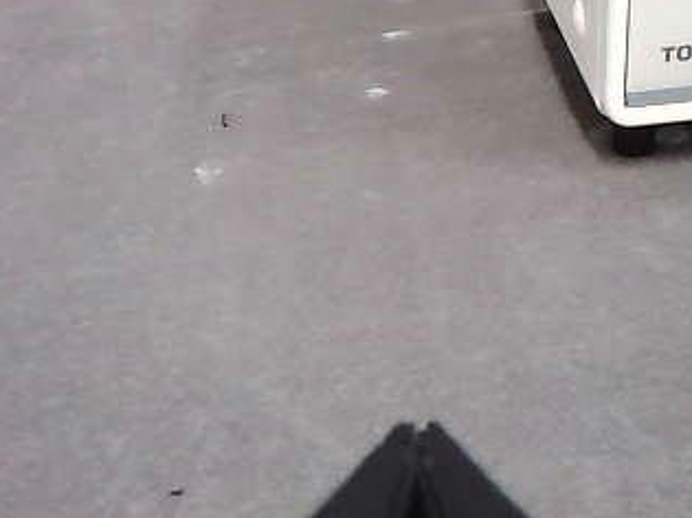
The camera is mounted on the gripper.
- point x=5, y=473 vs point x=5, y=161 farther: Point x=5, y=161.
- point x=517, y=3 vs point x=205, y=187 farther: Point x=517, y=3.
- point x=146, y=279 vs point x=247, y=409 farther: Point x=146, y=279.
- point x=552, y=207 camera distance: 39.3 centimeters.
